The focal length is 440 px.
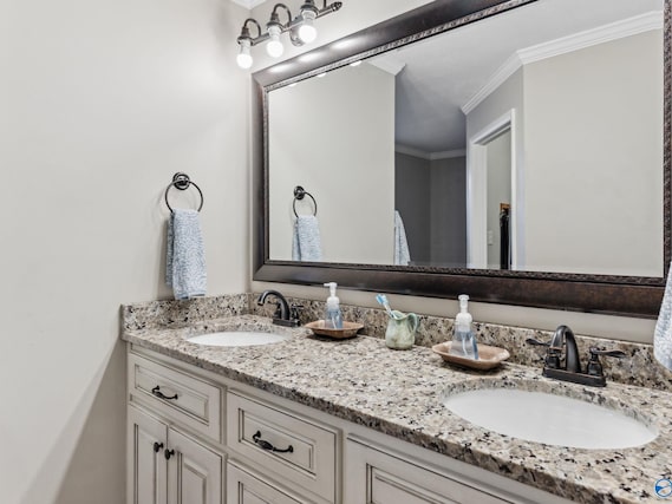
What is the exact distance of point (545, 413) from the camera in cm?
100

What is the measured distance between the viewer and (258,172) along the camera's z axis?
2.09 meters

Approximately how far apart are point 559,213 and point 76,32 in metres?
1.74

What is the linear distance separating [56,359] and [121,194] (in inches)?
25.0

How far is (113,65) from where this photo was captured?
1.68 metres

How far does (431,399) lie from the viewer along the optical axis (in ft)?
3.11

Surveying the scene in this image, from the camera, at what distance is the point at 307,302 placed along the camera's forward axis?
183 centimetres

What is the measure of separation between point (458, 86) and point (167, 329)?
1.41 meters

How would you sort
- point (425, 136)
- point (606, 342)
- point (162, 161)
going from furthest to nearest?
point (162, 161), point (425, 136), point (606, 342)

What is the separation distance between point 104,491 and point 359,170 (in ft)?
5.16

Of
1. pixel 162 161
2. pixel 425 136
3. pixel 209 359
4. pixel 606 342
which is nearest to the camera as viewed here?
pixel 606 342

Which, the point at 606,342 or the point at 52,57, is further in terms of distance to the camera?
the point at 52,57

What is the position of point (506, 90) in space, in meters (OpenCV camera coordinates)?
(0.52, -0.49, 1.31)

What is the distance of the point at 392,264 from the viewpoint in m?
1.59

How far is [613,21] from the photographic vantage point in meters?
1.09

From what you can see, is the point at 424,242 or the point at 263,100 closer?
the point at 424,242

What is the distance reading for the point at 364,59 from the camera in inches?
65.8

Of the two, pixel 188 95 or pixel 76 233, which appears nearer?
pixel 76 233

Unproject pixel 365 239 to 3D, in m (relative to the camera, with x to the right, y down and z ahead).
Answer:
(0.12, -0.05, 1.70)

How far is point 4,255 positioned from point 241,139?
106 centimetres

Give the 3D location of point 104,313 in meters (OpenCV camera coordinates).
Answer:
(-0.87, 0.23, 1.67)

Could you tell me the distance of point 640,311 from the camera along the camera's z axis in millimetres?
1048

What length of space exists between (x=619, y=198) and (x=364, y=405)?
2.69 ft
